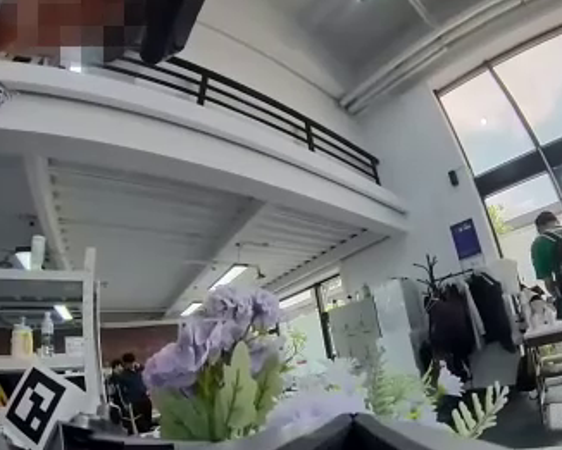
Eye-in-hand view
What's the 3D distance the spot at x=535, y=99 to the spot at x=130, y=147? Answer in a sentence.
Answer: A string stretched from the spot at x=535, y=99 to the spot at x=130, y=147 would measure 4.45 m.
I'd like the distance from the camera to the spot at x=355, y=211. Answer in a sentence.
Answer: From where the picture was taken, the spot at x=355, y=211 is about 2.78 m away.
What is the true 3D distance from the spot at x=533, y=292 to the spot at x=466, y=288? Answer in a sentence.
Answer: Measured point to point, the spot at x=533, y=292 and the spot at x=466, y=288 are 0.72 m apart.
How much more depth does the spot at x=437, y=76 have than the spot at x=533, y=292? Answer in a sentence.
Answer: The camera's distance to the spot at x=437, y=76 is greater than its distance to the spot at x=533, y=292 by 1.79 m.
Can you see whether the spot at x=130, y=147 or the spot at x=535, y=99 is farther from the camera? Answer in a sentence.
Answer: Comparing the spot at x=535, y=99 and the spot at x=130, y=147, the more distant object is the spot at x=535, y=99.
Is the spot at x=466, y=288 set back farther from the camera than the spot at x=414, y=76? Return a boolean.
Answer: false
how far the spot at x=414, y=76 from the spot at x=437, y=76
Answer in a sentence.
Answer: Between the spot at x=414, y=76 and the spot at x=437, y=76, the distance is 0.36 m.
